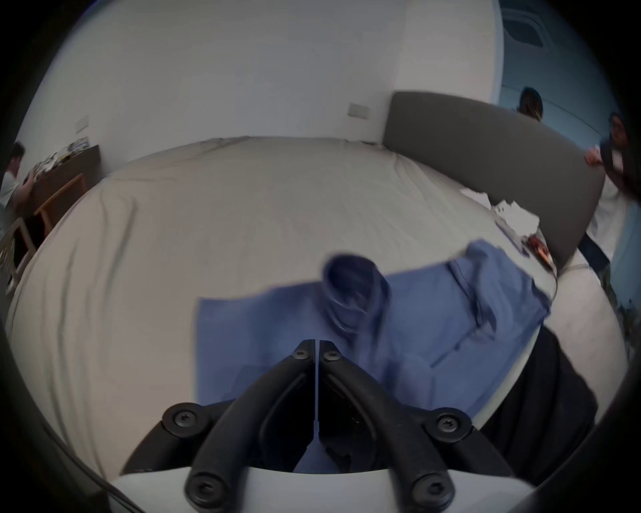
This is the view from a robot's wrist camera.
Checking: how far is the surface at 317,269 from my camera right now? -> It's 21.4 cm away.
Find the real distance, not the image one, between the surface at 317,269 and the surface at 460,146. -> approx 103.9 cm
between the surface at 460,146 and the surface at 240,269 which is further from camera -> The surface at 460,146 is deeper.
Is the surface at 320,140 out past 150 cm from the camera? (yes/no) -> No
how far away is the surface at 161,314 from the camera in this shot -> Maybe 14.1 cm.
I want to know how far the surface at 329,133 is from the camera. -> It's about 121.8 cm away.
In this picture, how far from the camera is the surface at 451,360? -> It's about 14.4 cm away.
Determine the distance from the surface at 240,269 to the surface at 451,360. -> 24.5 cm
